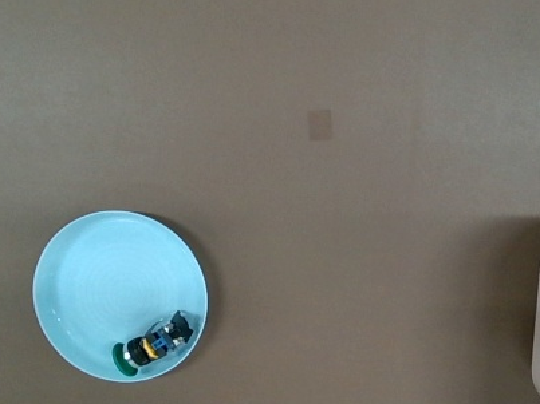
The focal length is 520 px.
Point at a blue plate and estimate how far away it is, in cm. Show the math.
Pixel: (103, 286)
Edges: (32, 296), (208, 296)
Apparent span = 208 − 32 = 176 px
True span ≈ 18.6 cm
Depth = focal length × true span / apparent span = 520 × 18.6 / 176 = 55.0 cm
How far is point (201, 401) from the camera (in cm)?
57.6
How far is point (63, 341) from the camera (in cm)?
55.6
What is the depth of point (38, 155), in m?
0.54
